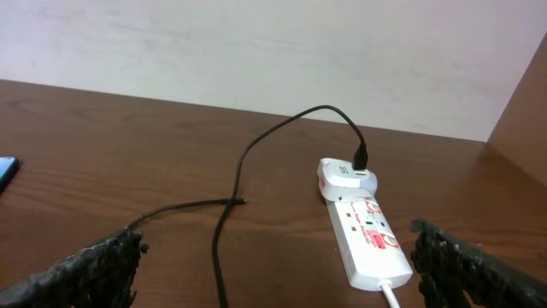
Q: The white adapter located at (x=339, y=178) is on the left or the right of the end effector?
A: right
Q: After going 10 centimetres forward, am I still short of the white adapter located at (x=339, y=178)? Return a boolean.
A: true
